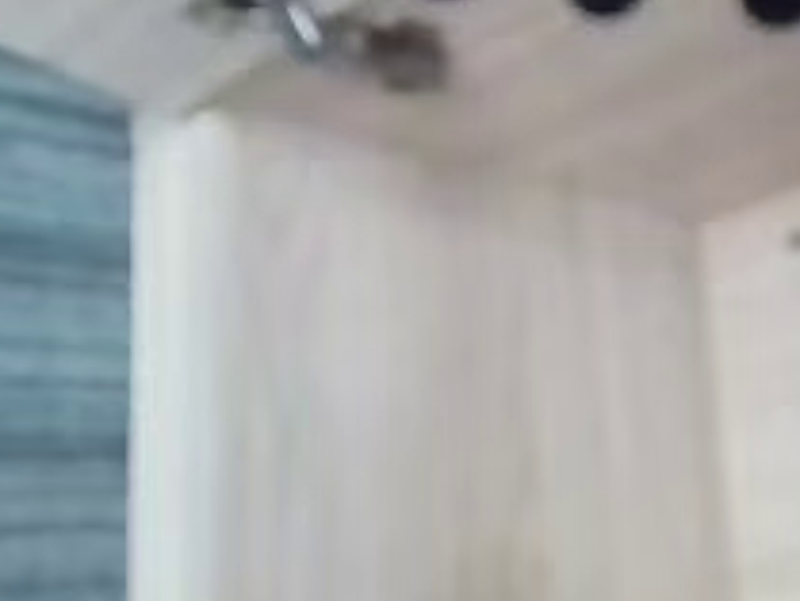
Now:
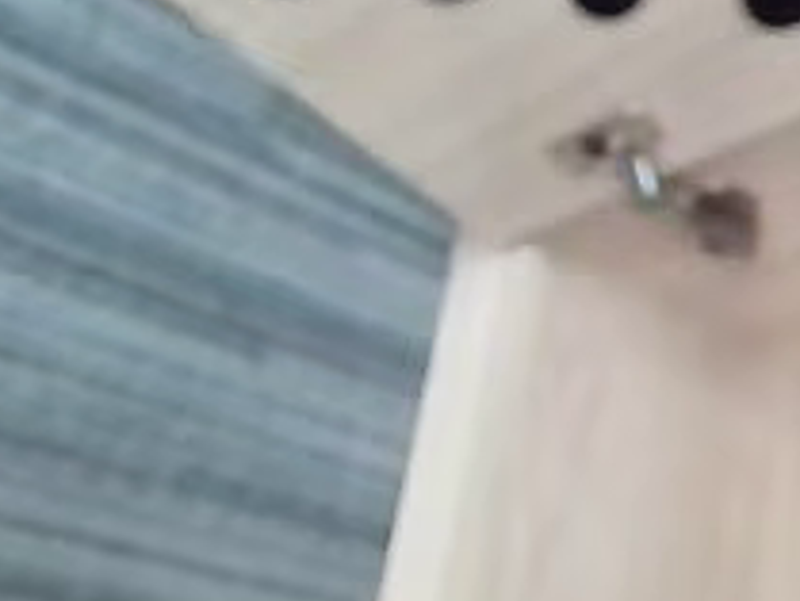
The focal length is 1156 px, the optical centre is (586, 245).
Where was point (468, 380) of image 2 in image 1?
[174, 269]
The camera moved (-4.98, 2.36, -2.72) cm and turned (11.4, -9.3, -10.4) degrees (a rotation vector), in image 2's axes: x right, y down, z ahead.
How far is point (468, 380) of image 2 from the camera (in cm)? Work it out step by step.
Same point in image 1: (174, 269)
Lens distortion: small
Corrected for the turn = (174, 269) rotated by (-11.4, 9.3, 10.4) degrees = (352, 439)
Disparity in x = 352 - 468 = -116 px
Pixels from centre = 352 - 586 = -234 px
Depth = (focal length * move right - pixels from centre * move ahead) / disparity = (1156 * (-4.98) - (-234) * (-2.72)) / (-116) = (-5756.88 - 636.48) / (-116) = -6393.36 / (-116) = 55.1 cm
